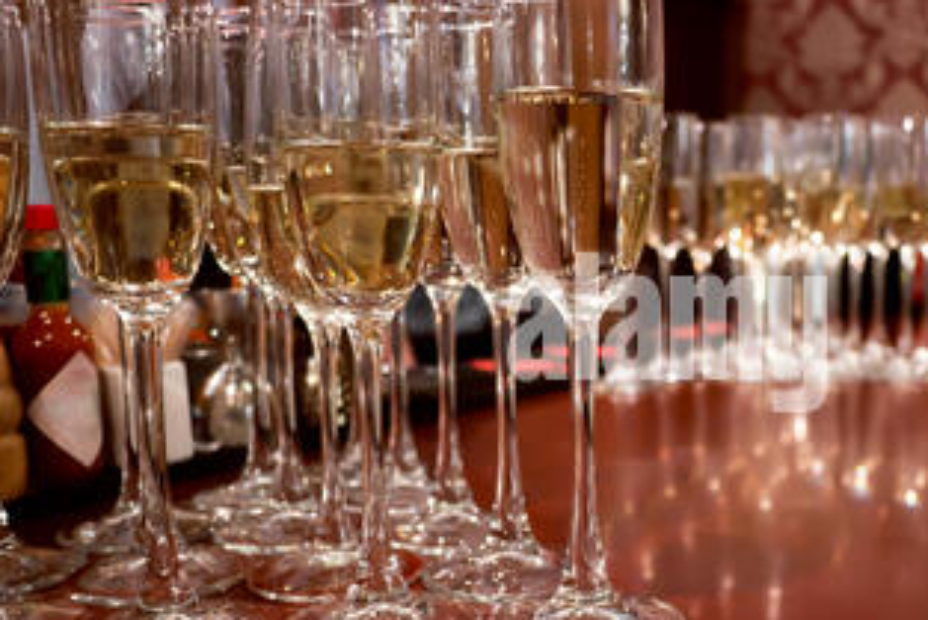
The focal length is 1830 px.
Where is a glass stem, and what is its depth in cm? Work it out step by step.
Position in the image: (152, 467)
Edge pixels: (140, 315), (164, 609)
Apparent size = sqrt((164 - 140)^2 + (609 - 315)^2) = 295 px
True size ≈ 8.8 cm
Depth = focal length * true size / apparent size = 1830 * 8.8 / 295 = 54.6 cm
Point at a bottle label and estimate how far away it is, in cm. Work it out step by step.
Position in the image: (72, 410)
Edge pixels: (69, 360), (81, 464)
Apparent size = sqrt((81 - 69)^2 + (464 - 360)^2) = 105 px
True size ≈ 3.9 cm
Depth = focal length * true size / apparent size = 1830 * 3.9 / 105 = 68.0 cm
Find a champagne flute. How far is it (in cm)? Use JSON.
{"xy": [137, 256], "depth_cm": 53.2}
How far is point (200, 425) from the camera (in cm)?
75.8
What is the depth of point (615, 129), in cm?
53.4
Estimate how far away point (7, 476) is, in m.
0.663
